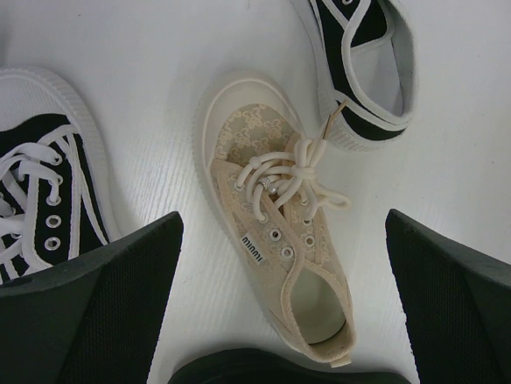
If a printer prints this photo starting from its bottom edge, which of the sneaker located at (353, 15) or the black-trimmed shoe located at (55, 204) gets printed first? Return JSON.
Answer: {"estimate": "the black-trimmed shoe"}
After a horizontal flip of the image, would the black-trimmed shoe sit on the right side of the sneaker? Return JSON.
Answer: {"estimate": "yes"}
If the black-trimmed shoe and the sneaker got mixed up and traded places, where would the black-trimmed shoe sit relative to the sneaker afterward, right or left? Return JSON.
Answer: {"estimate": "right"}
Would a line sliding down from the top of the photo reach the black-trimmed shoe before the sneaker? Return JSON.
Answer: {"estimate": "no"}
